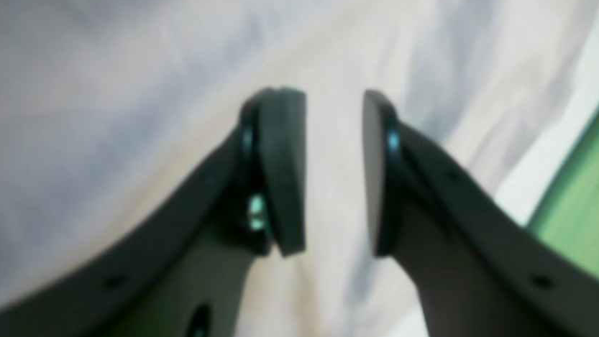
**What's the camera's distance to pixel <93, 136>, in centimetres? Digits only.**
14.6

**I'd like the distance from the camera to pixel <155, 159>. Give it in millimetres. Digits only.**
157

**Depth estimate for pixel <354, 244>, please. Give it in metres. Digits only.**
0.221

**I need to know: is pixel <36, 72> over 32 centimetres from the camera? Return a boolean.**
false

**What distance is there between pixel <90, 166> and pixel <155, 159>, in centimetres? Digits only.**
2.2

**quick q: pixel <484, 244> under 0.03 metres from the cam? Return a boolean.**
false

